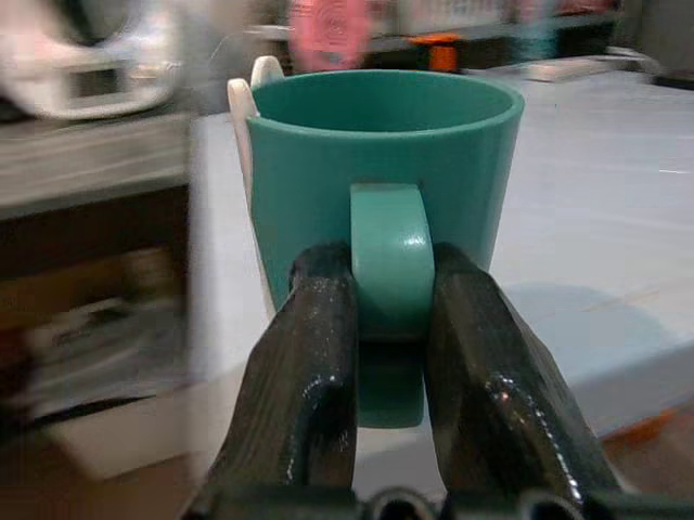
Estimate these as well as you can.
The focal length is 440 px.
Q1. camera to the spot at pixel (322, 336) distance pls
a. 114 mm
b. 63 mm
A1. b

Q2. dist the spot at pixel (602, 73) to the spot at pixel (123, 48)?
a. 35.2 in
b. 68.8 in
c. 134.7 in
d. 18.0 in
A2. a

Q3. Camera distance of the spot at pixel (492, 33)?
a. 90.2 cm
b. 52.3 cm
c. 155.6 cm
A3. a

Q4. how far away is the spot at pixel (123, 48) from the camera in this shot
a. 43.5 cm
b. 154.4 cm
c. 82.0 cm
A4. c

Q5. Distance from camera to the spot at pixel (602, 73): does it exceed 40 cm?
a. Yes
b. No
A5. a

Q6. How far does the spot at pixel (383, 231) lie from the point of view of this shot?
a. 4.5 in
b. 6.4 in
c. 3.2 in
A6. c

